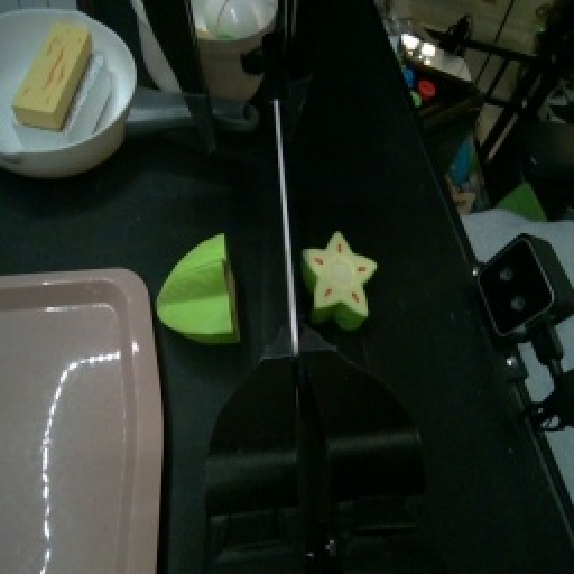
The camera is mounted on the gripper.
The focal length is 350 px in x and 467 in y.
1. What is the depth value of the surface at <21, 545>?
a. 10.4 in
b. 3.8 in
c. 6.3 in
c.
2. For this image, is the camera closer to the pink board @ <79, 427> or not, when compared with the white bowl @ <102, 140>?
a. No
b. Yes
b.
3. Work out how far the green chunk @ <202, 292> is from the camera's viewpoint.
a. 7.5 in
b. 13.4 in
a.
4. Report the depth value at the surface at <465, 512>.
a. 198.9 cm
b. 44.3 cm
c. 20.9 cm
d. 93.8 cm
c.
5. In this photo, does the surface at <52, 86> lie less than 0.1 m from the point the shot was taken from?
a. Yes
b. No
b.
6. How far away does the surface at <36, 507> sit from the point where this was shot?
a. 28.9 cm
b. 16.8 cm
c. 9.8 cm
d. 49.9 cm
b.
